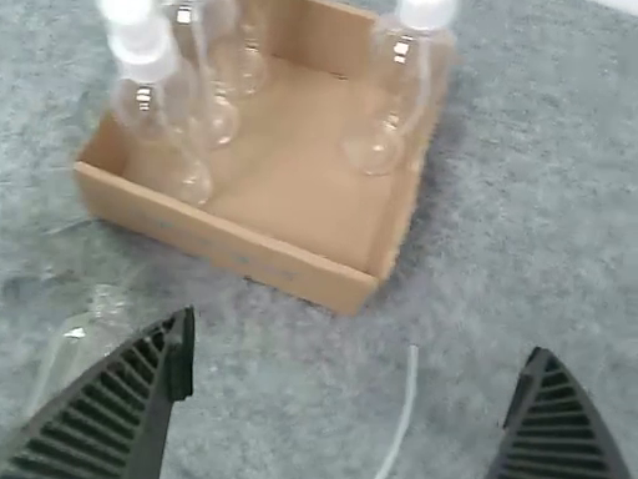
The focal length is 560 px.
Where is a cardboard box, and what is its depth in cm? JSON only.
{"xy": [295, 221], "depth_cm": 31.8}
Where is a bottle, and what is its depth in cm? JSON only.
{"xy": [411, 44], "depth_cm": 24.2}
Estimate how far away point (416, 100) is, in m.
0.28
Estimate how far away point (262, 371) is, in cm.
28.4
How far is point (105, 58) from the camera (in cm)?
38.0
